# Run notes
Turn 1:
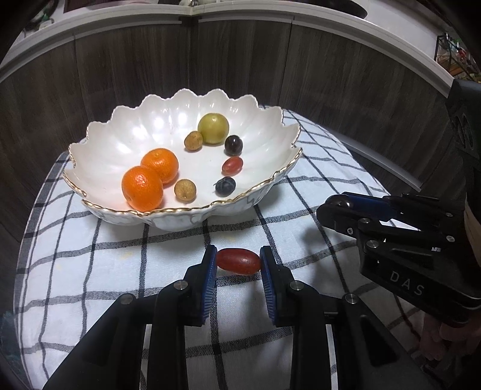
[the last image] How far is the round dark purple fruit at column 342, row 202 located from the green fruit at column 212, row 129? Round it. Roughly 19 centimeters.
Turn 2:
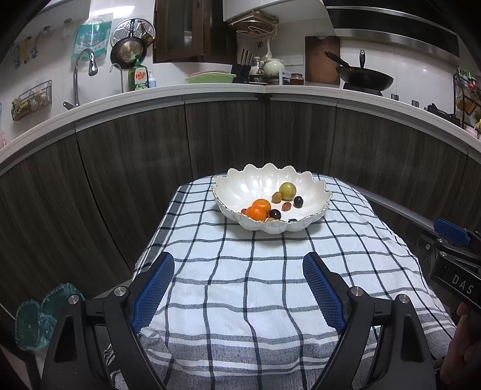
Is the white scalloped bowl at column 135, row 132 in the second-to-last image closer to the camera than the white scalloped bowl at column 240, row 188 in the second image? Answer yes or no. Yes.
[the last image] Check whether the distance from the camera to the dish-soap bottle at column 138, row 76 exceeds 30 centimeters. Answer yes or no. Yes.
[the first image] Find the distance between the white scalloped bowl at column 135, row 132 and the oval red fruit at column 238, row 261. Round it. Roughly 26 centimeters.
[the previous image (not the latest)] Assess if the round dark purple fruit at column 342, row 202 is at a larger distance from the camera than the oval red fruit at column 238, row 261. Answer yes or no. Yes.
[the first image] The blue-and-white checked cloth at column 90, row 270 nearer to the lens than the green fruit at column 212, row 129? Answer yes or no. Yes.
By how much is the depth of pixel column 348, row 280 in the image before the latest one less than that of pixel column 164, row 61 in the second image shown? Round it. 70 centimeters.
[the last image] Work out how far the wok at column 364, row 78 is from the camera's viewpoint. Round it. Roughly 54 centimeters.
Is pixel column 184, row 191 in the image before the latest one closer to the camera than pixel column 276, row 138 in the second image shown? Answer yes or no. Yes.
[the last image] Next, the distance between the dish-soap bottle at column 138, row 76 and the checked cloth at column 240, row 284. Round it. Roughly 107 centimeters.
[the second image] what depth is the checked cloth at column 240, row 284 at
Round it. Roughly 27 centimeters.
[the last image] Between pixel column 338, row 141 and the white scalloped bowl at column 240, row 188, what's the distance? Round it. Roughly 47 centimeters.
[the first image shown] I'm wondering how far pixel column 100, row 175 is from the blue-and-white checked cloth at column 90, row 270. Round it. Roughly 11 centimeters.
